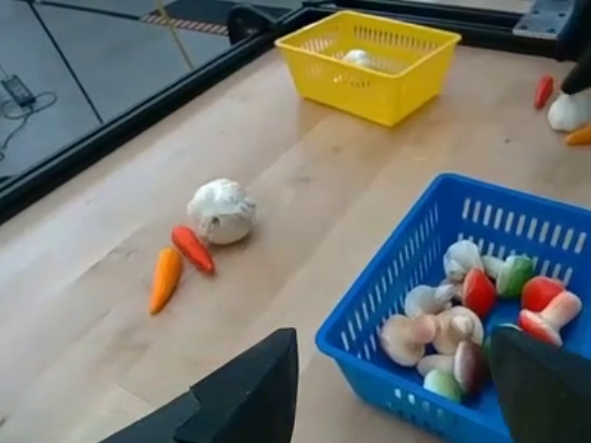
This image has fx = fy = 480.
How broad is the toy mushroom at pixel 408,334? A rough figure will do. ~1 inch
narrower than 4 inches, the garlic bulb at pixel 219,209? yes
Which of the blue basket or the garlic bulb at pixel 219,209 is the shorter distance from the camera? the blue basket
